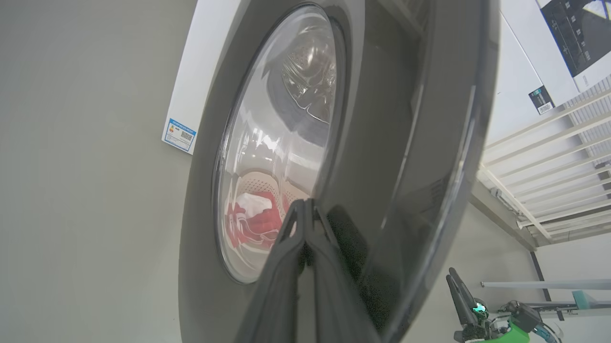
- I'm checking: point [97, 252] further than 40 in from the camera? Reply YES or NO.
- NO.
- Distance of point [92, 267] from the lens? Round it.
- 19 in.
- Point [68, 324] and point [91, 189]: which of them is farther from the lens?
- Point [91, 189].
- Of the two, point [138, 227] and point [68, 271], which is closest to the camera?
- Point [68, 271].
- Could you tell me how far apart point [92, 267] and point [138, 227] really are? Round it.
- 5 in.
- Given 10 in, is point [207, 23] nearer the camera than that? Reply YES or NO.
- NO.
- how far between point [91, 189] and point [97, 252]
Round it.
- 6 in.
